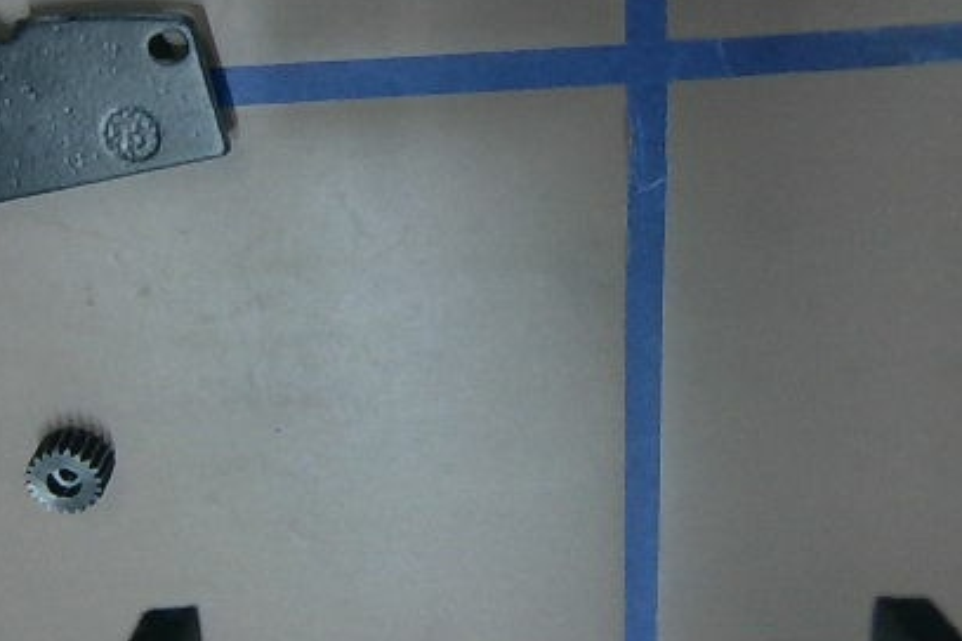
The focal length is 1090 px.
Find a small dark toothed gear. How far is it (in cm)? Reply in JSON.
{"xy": [69, 472], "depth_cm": 30.6}
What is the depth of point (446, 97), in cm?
27.1
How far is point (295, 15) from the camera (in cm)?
26.3
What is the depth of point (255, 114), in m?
0.272
